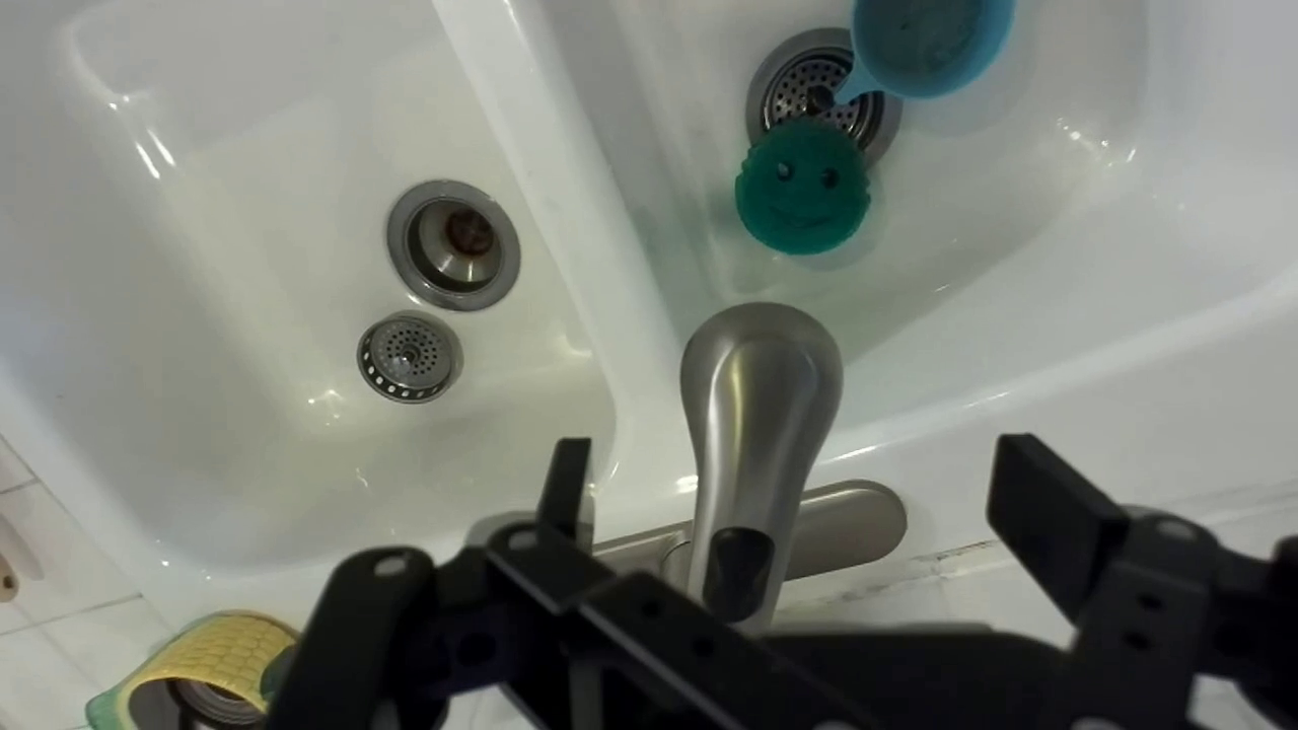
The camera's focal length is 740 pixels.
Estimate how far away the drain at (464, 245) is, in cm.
63.2
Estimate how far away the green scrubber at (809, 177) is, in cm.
52.5
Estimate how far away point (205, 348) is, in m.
0.624
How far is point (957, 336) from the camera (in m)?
0.498
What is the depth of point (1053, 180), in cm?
55.4
